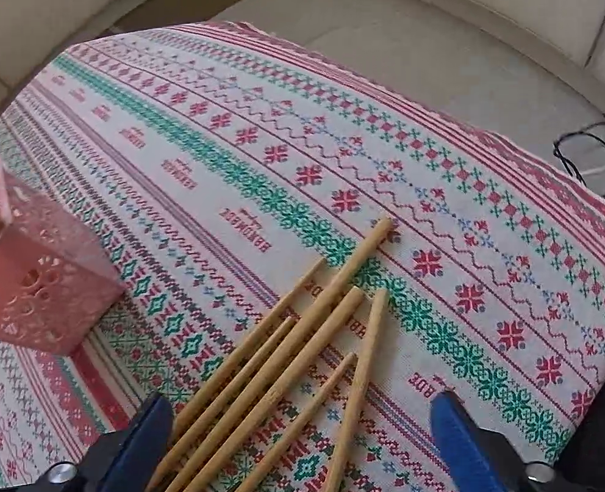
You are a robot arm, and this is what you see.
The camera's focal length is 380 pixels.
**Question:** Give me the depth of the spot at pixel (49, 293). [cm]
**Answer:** 17.3 centimeters

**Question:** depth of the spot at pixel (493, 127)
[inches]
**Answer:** 20.5 inches

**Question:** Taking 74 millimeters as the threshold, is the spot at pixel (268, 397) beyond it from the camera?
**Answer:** yes

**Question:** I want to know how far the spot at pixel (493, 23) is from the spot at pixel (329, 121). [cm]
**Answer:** 59.1 centimeters

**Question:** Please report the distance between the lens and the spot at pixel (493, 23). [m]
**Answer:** 0.563 meters

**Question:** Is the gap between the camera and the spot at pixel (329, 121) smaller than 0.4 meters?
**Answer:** yes

